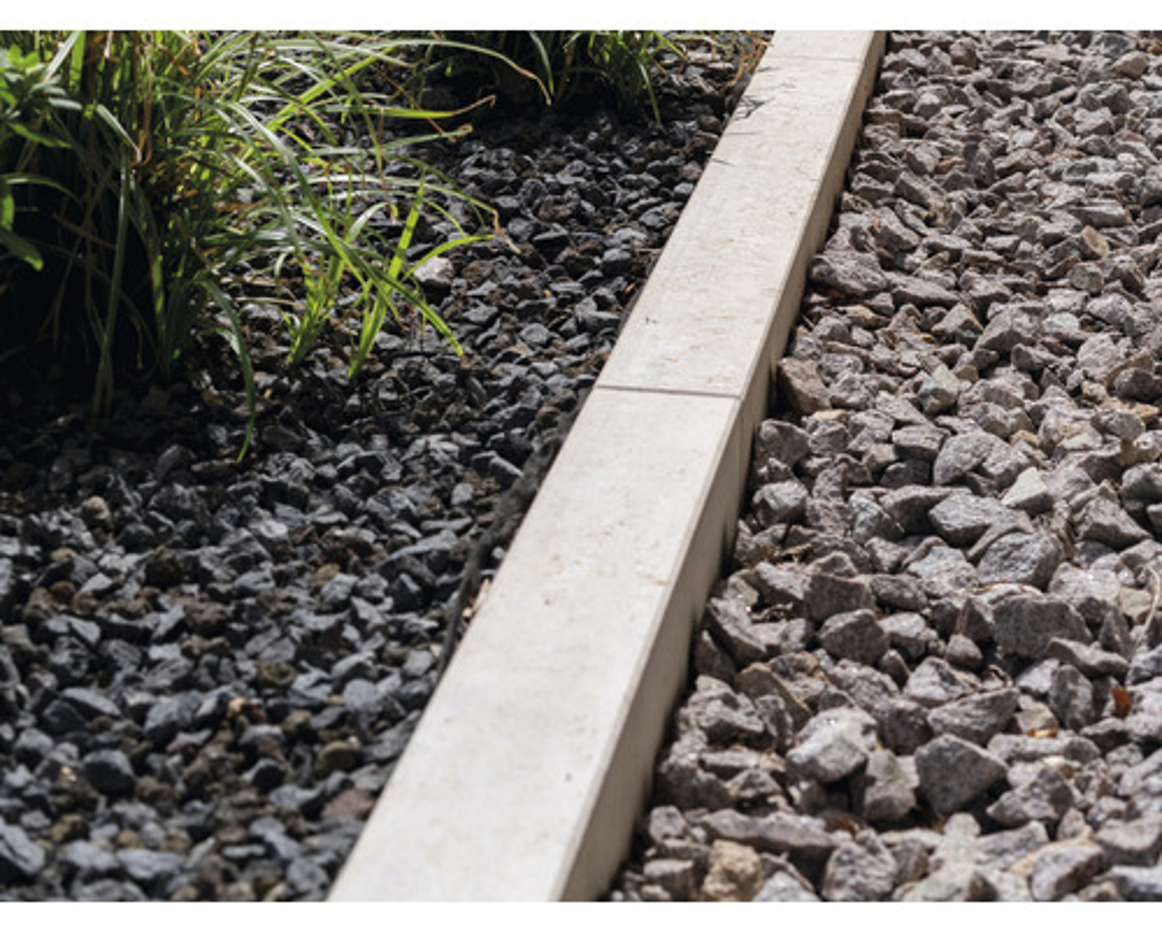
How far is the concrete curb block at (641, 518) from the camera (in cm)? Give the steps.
Edge pixels: (887, 33), (444, 901)
Actual size ≈ 44.4 cm
Size in the image = √((887 - 444)² + (901 - 33)²) = 975 px
Focal length ≈ 2330 px
Distance from the camera = focal length · actual size / size in the image = 2330 · 44.4 / 975 = 106.1 cm
